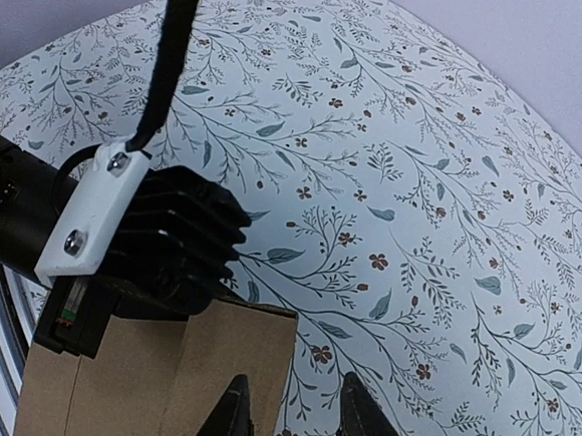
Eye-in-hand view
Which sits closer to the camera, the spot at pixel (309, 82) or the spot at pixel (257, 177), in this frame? spot at pixel (257, 177)
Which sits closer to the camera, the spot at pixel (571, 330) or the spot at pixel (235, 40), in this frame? spot at pixel (571, 330)
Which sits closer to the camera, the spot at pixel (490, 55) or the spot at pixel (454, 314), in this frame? spot at pixel (454, 314)
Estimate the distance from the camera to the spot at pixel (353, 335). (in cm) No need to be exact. 26
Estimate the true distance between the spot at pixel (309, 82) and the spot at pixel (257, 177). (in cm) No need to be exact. 16
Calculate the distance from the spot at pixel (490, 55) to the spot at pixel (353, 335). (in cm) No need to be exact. 52
